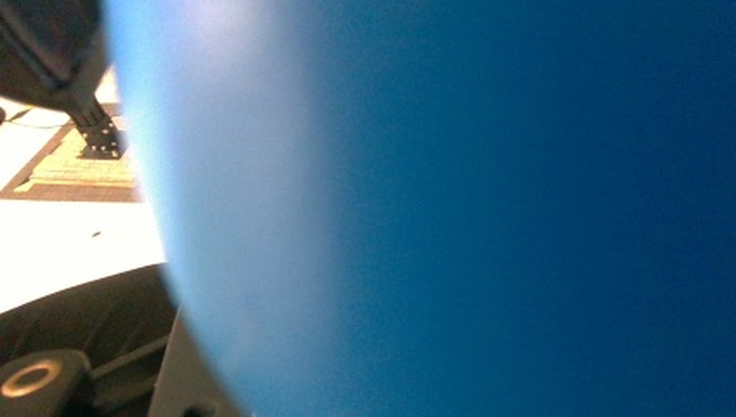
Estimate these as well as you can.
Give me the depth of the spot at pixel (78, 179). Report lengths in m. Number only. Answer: 1.5
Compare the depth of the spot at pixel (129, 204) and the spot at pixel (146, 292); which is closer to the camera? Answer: spot at pixel (146, 292)
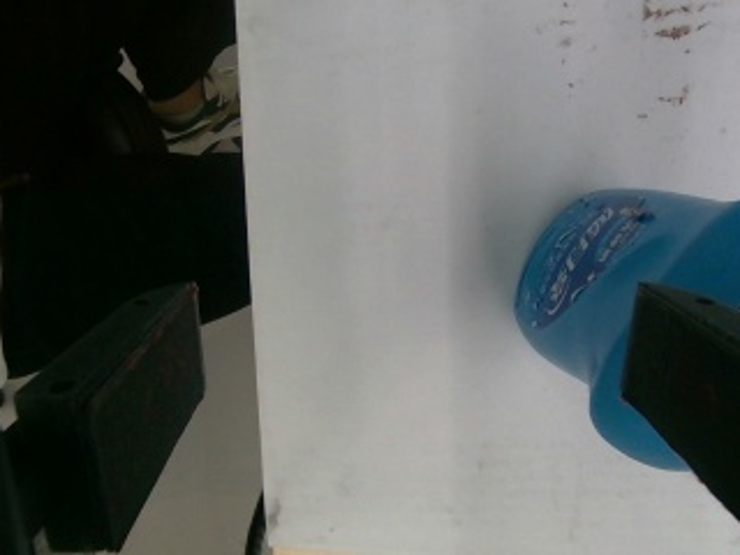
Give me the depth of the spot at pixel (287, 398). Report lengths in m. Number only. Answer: 0.3
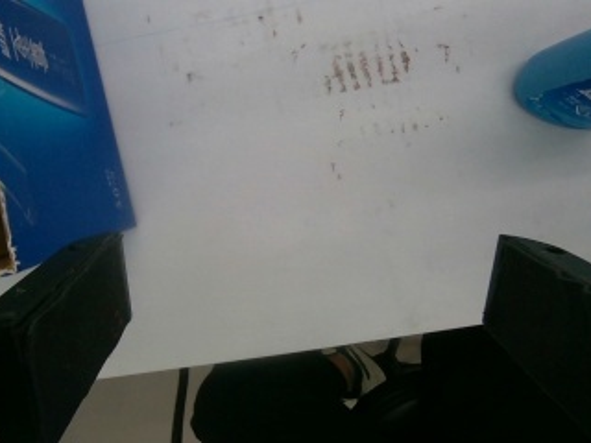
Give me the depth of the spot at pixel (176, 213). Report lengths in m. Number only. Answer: 0.3
